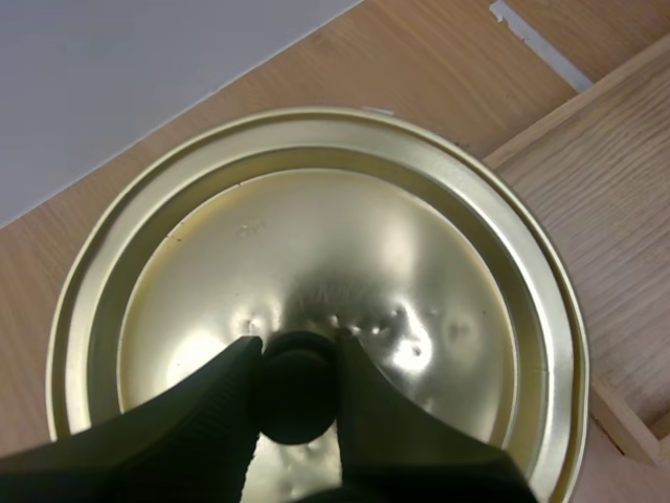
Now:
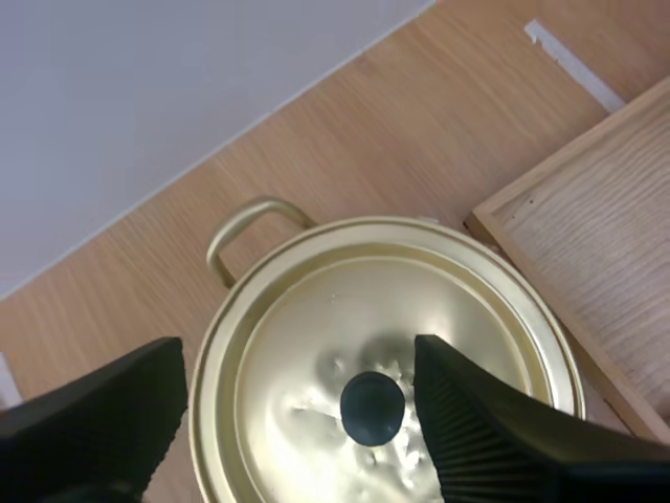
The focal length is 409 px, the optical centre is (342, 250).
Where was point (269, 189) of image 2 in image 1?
hidden
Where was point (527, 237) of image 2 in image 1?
hidden
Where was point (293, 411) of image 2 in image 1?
hidden
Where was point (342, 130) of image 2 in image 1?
hidden
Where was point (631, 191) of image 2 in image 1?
[604, 174]
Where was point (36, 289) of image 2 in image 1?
out of view
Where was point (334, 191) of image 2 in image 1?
hidden
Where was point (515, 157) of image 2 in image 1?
[481, 140]
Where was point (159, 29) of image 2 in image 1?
out of view
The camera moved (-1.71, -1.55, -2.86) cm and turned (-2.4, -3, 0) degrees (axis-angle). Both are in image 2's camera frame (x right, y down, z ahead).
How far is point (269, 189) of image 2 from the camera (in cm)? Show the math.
Same point in image 1: hidden, so can't triangulate
Depth ≈ 27.7 cm
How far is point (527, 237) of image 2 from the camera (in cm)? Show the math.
Same point in image 1: hidden, so can't triangulate
Depth ≈ 24.4 cm
